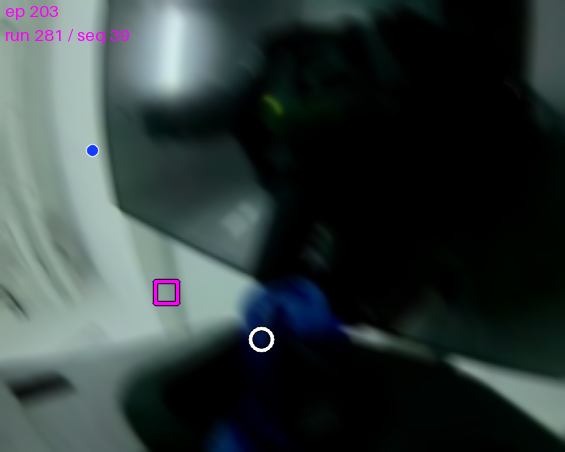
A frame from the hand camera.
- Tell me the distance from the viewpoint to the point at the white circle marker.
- About 91 millimeters.
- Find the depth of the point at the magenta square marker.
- About 971 millimeters.
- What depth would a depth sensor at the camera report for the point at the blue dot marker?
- About 558 millimeters.
